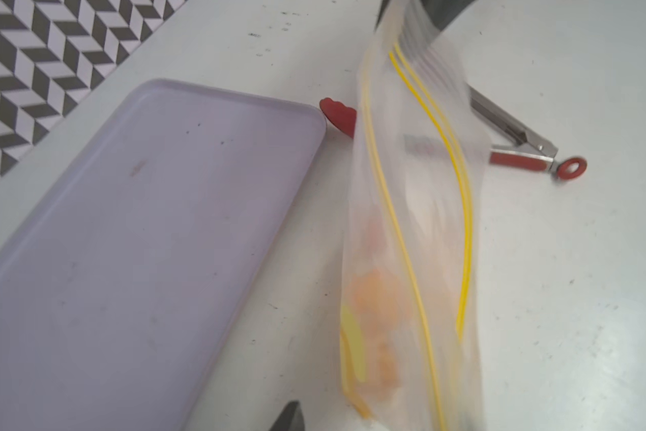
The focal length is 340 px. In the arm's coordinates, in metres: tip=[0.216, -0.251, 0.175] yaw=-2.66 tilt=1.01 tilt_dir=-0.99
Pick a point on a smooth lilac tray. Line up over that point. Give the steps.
Smooth lilac tray: at (104, 260)
Where the gripper would land: (386, 417)
Gap right in the picture: about -0.259 m
Gap up in the picture: about 0.120 m
Picture right, in the arm's axes = (cos(yaw), sin(yaw)) = (cos(-2.66), sin(-2.66)) = (-0.886, -0.463)
Picture up, in the arm's axes = (-sin(yaw), cos(yaw)) = (0.463, -0.886)
Move = gap right * picture right + gap up * picture up = -0.259 * (-0.886, -0.463) + 0.120 * (0.463, -0.886) = (0.285, 0.014) m
New position = tip + move = (0.216, -0.251) + (0.285, 0.014) = (0.501, -0.237) m
Distance to move = sqrt(0.285^2 + 0.014^2) = 0.285 m
Lined up already (within 0.02 m)? 0.285 >= 0.02, so no
